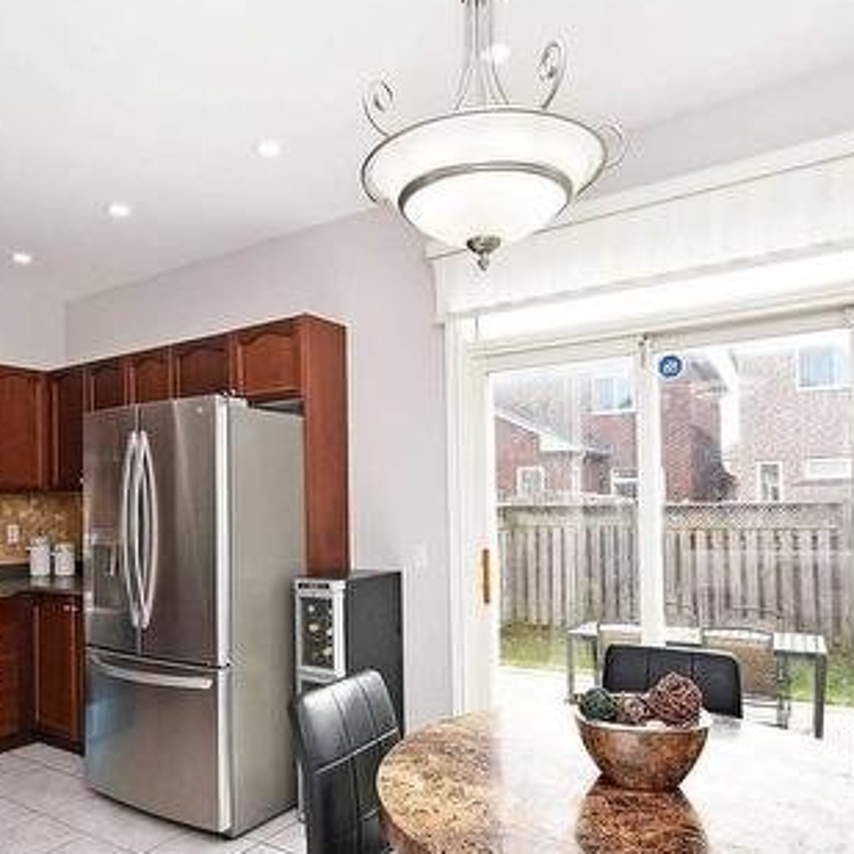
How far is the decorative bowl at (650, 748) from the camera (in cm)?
142.9
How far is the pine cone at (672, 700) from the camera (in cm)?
145.7
